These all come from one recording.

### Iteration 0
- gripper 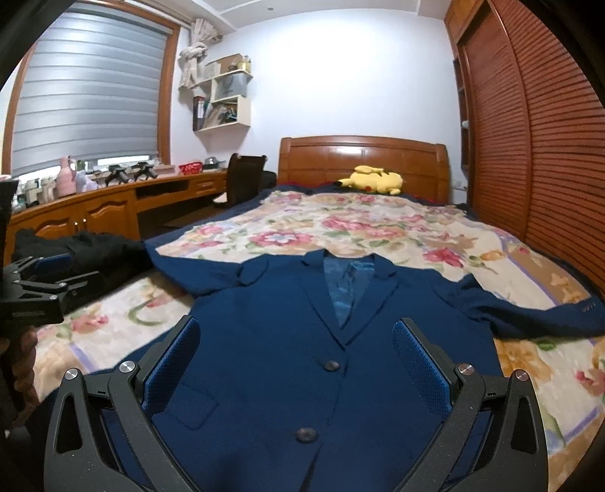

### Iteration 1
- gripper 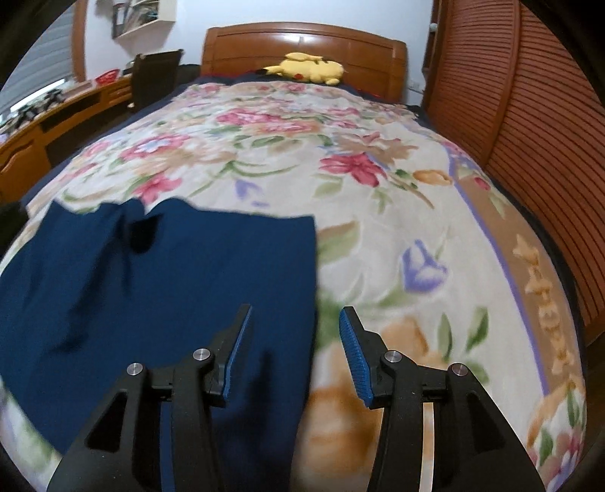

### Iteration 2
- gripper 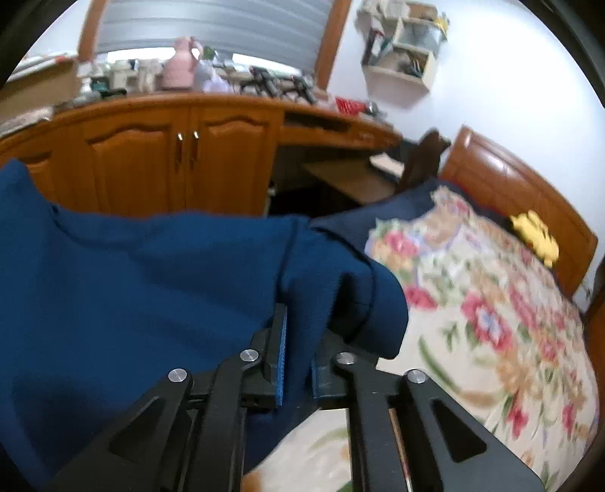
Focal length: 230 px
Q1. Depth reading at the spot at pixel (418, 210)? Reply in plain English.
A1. It's roughly 2.7 feet from the lens.

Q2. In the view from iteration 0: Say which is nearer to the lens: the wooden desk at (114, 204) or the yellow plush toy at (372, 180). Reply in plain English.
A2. The closer one is the wooden desk.

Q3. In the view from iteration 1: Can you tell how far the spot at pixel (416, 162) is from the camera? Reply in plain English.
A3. I'd say 1.5 feet.

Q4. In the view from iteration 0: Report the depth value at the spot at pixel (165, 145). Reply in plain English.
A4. Approximately 5.5 feet.

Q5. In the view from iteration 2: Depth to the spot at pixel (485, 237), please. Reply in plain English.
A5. That's 2.8 feet.

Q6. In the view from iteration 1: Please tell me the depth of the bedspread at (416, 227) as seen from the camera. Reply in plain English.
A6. It's 1.0 feet away.

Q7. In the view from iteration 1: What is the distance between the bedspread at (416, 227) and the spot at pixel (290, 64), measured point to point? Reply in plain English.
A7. Approximately 4.4 feet.

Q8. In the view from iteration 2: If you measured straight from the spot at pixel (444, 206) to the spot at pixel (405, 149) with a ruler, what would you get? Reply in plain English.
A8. I'd say 2.4 feet.

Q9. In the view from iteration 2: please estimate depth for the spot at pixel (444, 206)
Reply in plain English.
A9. 3.2 feet, roughly.

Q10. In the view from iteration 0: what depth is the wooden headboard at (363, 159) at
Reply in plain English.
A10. Close to 5.7 feet.

